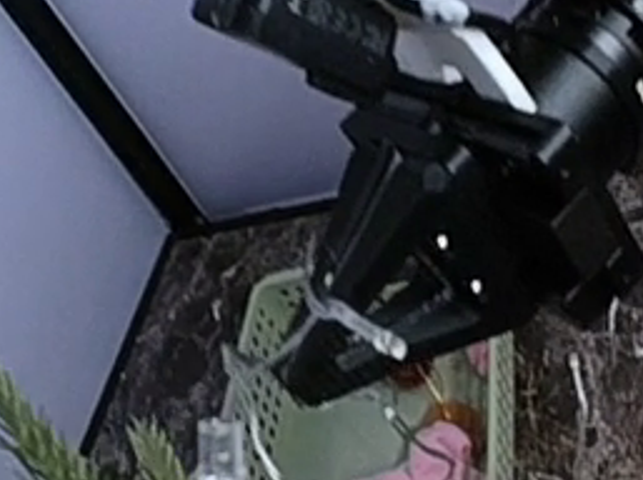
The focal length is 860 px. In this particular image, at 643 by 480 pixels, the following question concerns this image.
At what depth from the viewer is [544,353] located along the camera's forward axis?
0.64 metres

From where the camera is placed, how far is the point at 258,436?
25.70 inches

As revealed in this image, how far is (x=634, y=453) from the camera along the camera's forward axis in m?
0.55

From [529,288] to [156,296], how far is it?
2.293 feet

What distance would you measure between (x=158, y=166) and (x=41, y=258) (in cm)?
21.4

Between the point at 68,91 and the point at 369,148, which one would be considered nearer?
the point at 369,148

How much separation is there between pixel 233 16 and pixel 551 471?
46.0 centimetres

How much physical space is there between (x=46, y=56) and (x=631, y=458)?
2.266ft

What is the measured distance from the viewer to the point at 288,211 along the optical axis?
927 mm

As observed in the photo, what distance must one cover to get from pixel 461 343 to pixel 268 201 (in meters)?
0.76

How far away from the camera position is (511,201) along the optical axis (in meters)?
0.25

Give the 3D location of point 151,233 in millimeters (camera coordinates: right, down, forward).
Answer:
(-198, -7, 991)

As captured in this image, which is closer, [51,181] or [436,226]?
[436,226]

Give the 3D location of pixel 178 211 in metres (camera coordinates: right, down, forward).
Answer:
(-0.171, -0.034, 1.023)

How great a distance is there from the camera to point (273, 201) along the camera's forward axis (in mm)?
1016

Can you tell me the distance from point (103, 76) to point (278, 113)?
0.20 metres

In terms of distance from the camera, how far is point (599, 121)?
0.25 m

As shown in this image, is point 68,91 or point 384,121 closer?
point 384,121

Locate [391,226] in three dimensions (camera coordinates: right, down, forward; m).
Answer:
(0.020, -0.004, 0.248)

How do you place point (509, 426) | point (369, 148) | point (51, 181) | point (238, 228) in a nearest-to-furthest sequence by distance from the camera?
point (369, 148) → point (509, 426) → point (51, 181) → point (238, 228)

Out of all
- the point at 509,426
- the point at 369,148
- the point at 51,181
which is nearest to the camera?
the point at 369,148

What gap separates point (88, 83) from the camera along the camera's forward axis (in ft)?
2.96

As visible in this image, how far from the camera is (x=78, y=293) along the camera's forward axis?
0.86 meters
